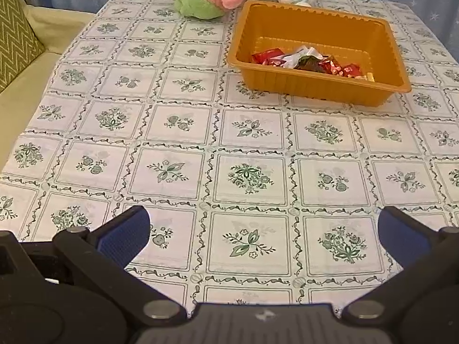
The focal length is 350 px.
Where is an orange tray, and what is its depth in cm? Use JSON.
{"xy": [350, 38], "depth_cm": 62.6}
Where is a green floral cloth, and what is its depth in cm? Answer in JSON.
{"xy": [264, 194], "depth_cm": 39.5}
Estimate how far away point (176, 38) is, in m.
0.626
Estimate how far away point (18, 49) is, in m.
1.017
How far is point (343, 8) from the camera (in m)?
0.807
